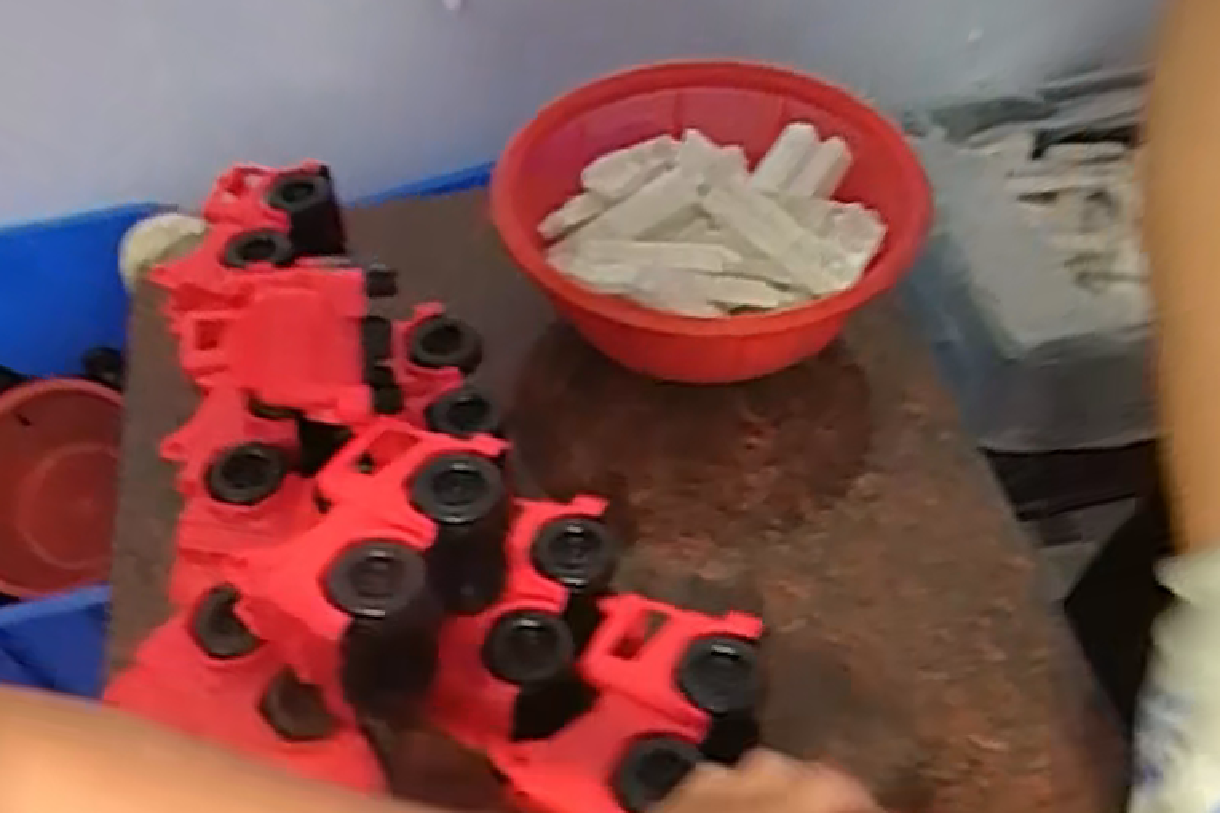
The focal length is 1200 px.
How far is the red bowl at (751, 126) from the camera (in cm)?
87.9
